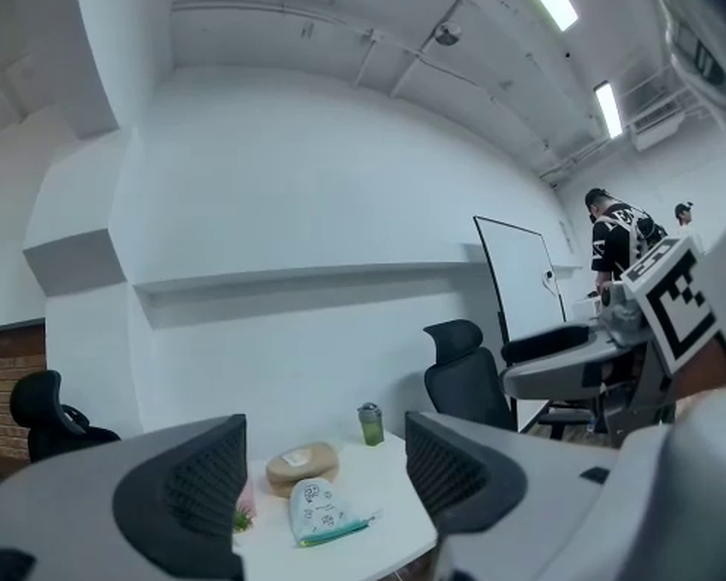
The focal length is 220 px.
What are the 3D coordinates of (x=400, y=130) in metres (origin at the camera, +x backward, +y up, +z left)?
(-1.483, 1.187, -0.306)

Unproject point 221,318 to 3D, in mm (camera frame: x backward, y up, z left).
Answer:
(-775, -107, 568)

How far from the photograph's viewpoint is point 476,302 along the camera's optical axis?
1.530 metres

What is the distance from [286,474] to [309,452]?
0.120 m

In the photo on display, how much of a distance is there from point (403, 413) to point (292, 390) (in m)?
0.590

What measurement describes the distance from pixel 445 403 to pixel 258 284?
2.940 ft

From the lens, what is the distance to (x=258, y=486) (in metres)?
0.470

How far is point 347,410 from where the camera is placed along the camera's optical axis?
35.97 inches

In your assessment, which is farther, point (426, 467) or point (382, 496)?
point (382, 496)

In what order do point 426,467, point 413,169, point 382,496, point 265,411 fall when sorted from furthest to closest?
1. point 413,169
2. point 265,411
3. point 382,496
4. point 426,467

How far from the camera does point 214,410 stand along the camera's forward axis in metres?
0.664

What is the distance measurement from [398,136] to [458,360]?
150.5 cm

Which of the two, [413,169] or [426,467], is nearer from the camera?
[426,467]

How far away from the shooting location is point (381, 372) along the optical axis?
104.1cm

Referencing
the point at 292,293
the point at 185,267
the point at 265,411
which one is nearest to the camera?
the point at 185,267

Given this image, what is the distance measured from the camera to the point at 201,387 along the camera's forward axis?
2.183 feet

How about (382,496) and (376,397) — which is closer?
(382,496)

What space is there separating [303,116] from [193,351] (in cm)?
138.3

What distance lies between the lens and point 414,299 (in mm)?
1259

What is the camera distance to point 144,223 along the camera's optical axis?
58.3 cm

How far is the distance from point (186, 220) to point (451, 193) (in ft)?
5.236

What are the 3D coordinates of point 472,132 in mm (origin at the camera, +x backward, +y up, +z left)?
(-2200, 1813, -1292)

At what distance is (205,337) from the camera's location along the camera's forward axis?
72.5 cm
